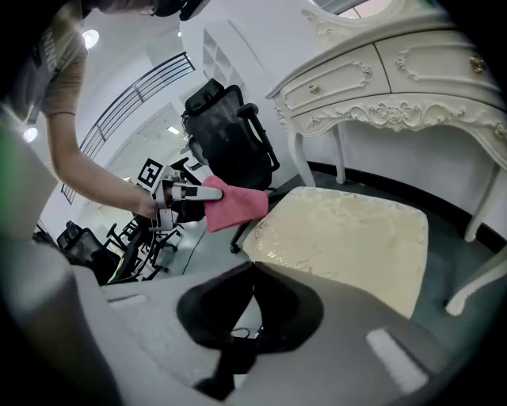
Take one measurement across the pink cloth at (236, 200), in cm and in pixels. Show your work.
Real span ≈ 14.7 cm
Edge pixels: (205, 205), (267, 196)
Span in the image = √((267 − 205)² + (205 − 196)²) = 63 px
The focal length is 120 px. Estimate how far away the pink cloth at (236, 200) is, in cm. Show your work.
Distance = focal length × real span ÷ span in the image = 120 × 14.7 ÷ 63 = 28.0 cm
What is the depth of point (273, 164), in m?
0.73
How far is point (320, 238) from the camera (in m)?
0.19
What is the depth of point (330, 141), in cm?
68.3
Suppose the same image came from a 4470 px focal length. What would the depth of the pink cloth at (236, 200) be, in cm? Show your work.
Distance = focal length × real span ÷ span in the image = 4470 × 14.7 ÷ 63 = 1043.0 cm
